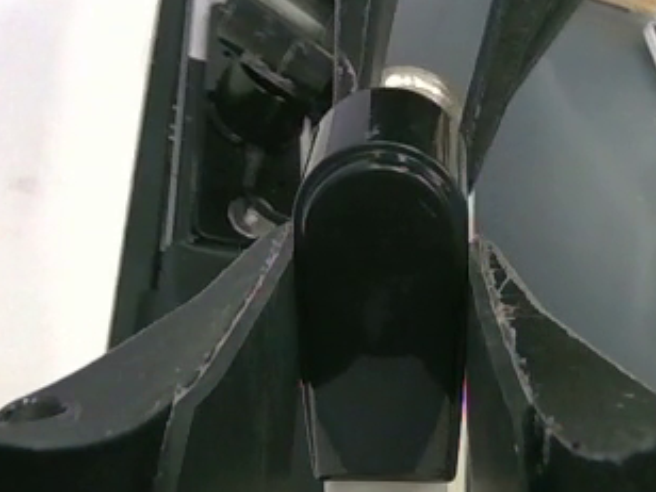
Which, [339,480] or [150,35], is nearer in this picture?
[339,480]

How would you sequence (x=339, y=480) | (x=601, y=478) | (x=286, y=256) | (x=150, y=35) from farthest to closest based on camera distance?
(x=150, y=35), (x=339, y=480), (x=286, y=256), (x=601, y=478)

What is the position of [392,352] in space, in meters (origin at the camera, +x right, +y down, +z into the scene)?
(0.011, 0.017, 0.138)

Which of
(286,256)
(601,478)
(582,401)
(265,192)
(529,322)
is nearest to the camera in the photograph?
(601,478)

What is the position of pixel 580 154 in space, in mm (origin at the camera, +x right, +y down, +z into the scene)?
(219, -79, 706)

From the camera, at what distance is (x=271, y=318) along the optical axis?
4.30 inches

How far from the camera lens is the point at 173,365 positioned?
91 mm

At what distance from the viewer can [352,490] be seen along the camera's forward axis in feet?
0.523

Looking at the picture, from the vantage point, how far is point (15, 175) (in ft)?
1.606

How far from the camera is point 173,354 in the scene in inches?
3.69

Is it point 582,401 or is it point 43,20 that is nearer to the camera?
point 582,401

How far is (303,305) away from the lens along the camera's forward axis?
133mm

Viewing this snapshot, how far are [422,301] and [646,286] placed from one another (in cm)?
58.0

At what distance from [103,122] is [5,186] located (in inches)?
2.94

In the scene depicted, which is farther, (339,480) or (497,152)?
(497,152)

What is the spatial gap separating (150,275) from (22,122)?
12.0 cm

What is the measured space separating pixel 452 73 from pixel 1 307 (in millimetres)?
402

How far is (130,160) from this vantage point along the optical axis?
525mm

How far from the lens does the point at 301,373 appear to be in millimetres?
136

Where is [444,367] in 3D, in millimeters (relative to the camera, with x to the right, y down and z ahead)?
(19, 20, 139)

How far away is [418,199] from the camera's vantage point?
0.402 feet

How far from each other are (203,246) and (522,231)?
0.830ft
